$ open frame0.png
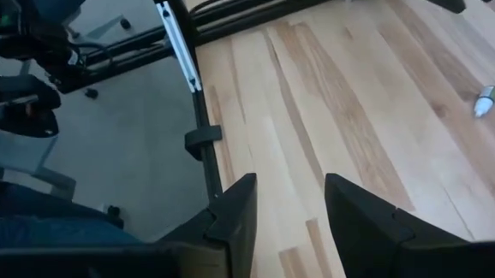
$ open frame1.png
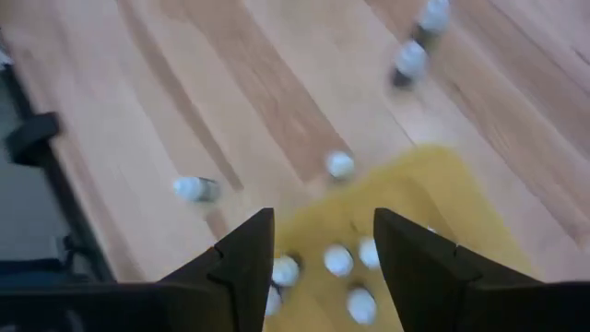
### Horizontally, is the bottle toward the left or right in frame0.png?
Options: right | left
right

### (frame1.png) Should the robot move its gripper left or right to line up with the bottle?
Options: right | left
left

